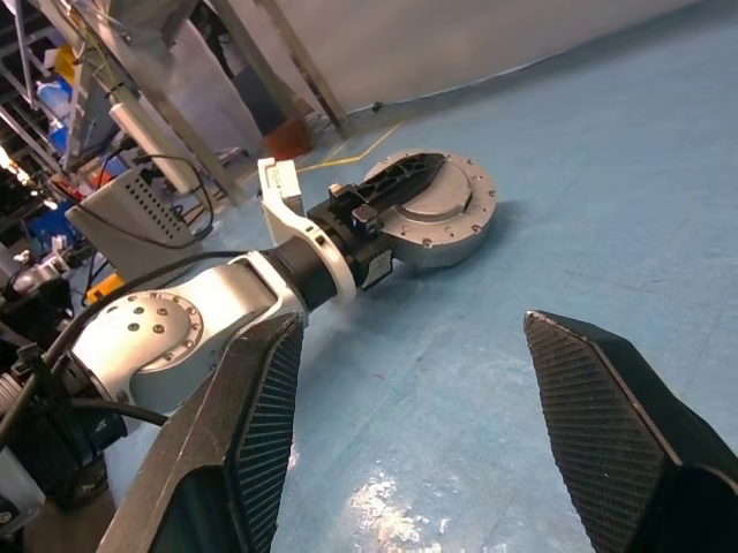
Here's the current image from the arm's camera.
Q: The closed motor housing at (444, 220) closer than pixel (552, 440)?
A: No
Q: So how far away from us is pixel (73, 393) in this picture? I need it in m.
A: Around 0.215 metres.
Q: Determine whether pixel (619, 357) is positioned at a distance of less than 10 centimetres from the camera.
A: Yes
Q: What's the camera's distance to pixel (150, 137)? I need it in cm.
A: It's roughly 85.8 centimetres from the lens.
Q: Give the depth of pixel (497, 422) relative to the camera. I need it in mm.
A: Pixel (497, 422) sits about 201 millimetres away.
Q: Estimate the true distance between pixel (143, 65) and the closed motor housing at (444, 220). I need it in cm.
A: Approximately 75.8 centimetres.
